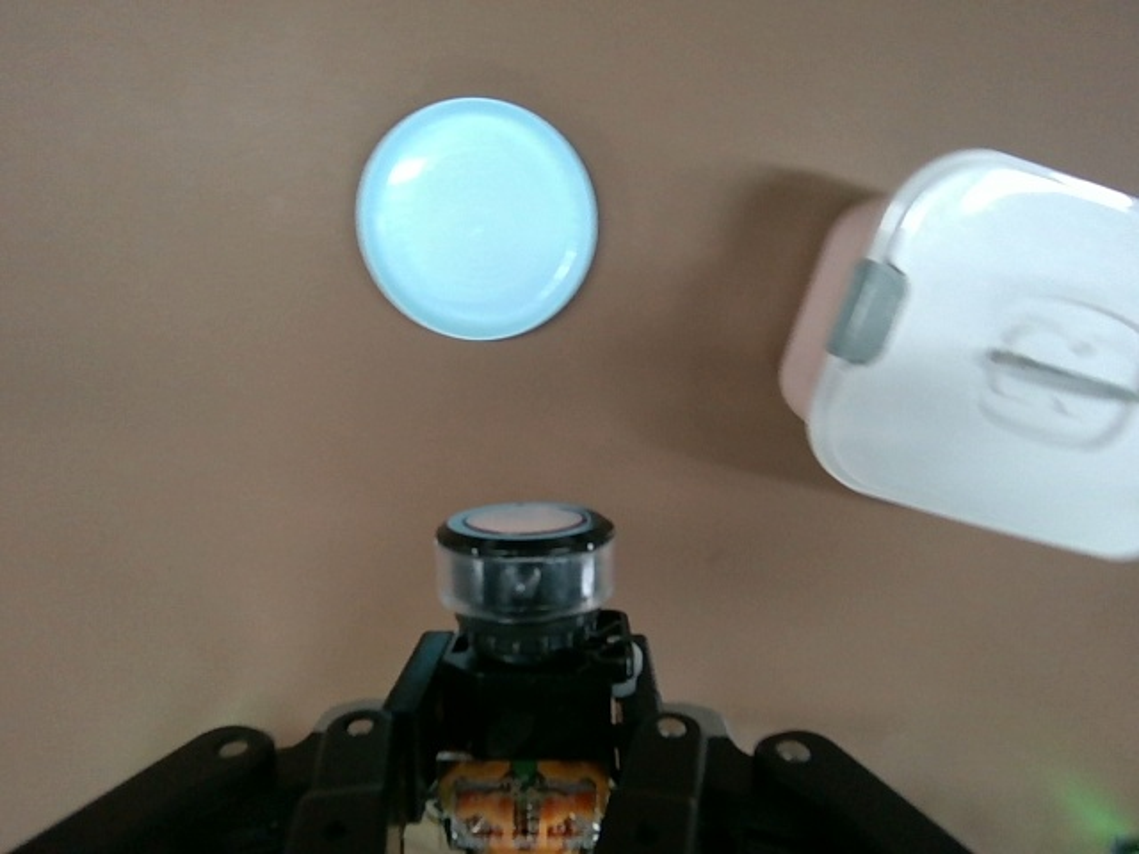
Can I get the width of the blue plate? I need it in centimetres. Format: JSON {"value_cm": 19.1}
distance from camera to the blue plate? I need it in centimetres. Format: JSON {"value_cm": 55.7}
